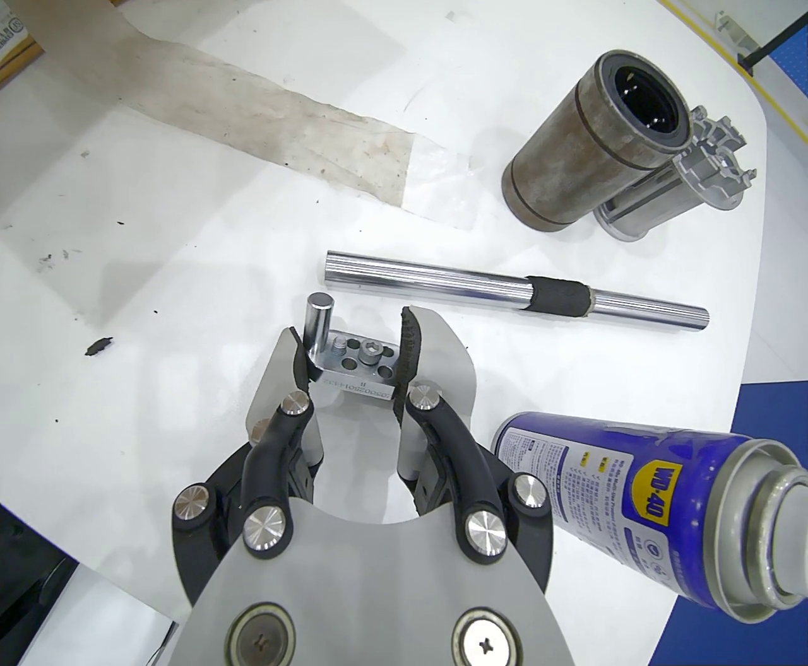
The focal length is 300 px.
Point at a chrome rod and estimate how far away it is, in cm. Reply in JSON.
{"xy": [454, 287], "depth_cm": 14.6}
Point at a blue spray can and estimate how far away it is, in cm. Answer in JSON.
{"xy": [632, 499], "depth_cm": 7.6}
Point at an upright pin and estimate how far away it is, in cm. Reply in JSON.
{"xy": [317, 325], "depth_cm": 10.6}
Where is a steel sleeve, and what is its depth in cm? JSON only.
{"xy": [586, 164], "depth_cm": 12.1}
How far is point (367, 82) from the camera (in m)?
0.172
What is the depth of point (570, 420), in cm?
11.8
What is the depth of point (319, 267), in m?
0.147
